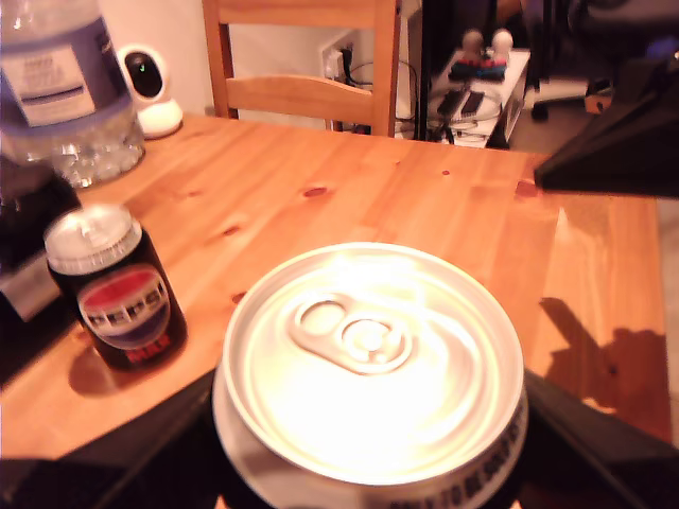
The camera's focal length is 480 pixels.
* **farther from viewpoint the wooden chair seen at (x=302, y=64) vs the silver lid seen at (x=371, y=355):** wooden chair
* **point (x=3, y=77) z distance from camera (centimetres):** 50
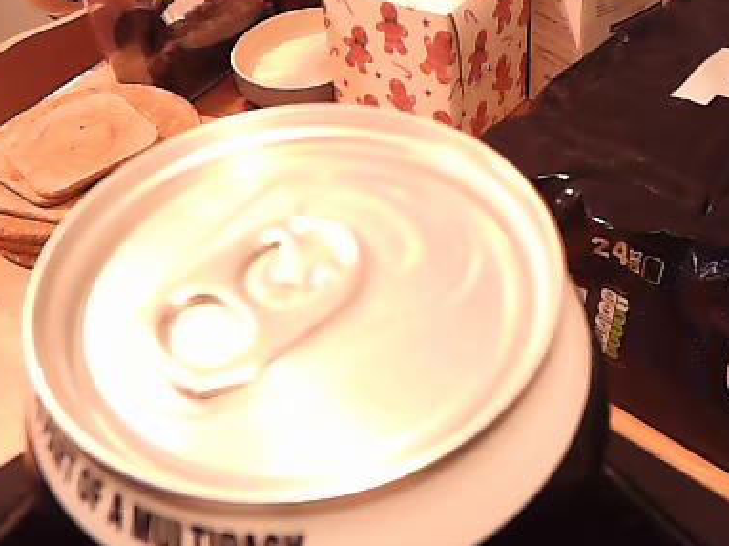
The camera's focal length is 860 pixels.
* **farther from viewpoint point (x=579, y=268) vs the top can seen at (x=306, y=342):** point (x=579, y=268)
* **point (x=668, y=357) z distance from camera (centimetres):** 42
